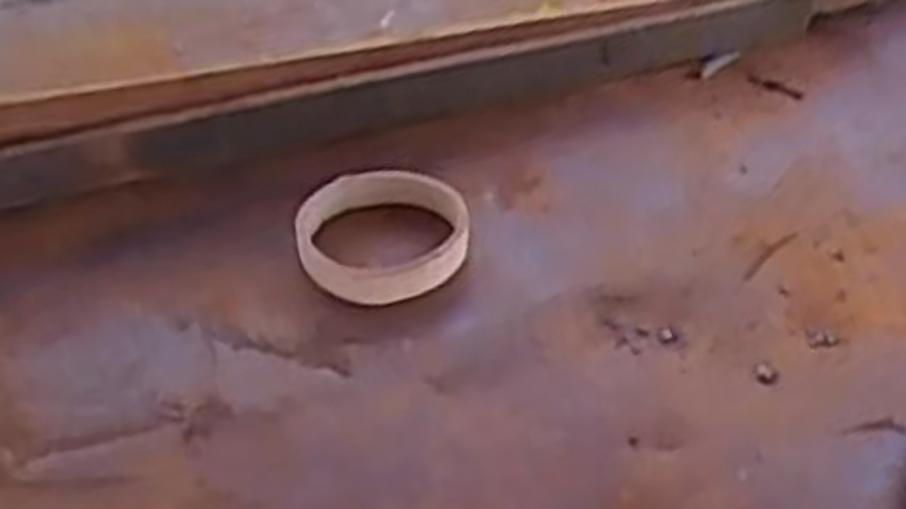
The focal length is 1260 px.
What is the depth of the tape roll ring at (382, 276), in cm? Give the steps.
Endpoints: (293, 238), (470, 238)
Physical size: about 9.1 cm
Size in pixels = 470 - 293 = 177 px
Depth = focal length * physical size / size in pixels = 1260 * 9.1 / 177 = 64.8 cm
